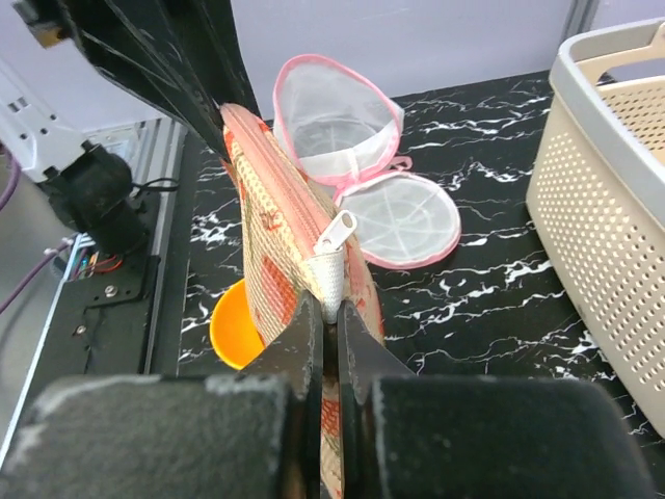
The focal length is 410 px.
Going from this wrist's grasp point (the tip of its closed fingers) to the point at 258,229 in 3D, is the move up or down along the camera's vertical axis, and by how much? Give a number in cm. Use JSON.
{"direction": "up", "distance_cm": 2.9}

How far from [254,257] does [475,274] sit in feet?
1.179

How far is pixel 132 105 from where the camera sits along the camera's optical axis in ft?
2.385

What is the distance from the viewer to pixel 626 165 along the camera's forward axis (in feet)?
0.965

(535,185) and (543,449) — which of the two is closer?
(543,449)

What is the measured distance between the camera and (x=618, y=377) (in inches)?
14.85

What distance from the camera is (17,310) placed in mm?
508

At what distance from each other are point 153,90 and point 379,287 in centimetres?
33.1

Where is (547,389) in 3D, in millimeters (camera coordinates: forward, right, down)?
(34, 18, 11)

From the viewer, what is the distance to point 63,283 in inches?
20.49

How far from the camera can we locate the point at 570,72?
35.3cm

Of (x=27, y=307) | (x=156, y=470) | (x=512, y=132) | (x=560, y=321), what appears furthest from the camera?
(x=512, y=132)

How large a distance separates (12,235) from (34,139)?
0.925 ft

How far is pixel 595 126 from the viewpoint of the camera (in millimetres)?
322

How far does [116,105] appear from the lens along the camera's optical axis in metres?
0.723

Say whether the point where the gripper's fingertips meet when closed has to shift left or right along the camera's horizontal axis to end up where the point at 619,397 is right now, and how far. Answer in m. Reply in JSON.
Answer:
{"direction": "right", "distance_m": 0.025}

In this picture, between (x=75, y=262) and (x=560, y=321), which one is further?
(x=75, y=262)

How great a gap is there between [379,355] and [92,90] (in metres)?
0.804

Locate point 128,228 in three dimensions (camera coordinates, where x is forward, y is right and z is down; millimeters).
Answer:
(513, -264, -33)

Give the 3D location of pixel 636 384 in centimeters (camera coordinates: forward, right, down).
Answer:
(34.6, 25.8, 11.2)

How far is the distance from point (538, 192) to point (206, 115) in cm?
41.0

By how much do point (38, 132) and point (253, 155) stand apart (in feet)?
1.232

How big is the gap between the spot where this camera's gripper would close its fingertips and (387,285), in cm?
32.8

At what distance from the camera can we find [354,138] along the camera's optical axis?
2.048 ft

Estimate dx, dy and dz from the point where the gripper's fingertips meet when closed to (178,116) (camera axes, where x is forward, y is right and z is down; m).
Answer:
(0.042, -0.073, -0.084)

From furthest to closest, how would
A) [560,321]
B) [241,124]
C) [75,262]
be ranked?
[75,262]
[560,321]
[241,124]
